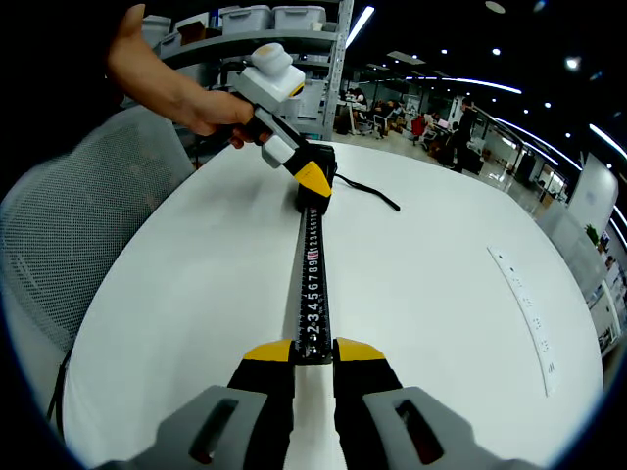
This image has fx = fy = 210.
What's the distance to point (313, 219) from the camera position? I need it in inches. Approximately 10 in
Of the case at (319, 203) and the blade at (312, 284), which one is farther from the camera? The case
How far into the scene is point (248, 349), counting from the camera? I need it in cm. Approximately 15 cm
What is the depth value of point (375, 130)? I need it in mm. Approximately 4227 mm
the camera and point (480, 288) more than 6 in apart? Yes
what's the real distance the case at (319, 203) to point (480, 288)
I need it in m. Approximately 0.26 m
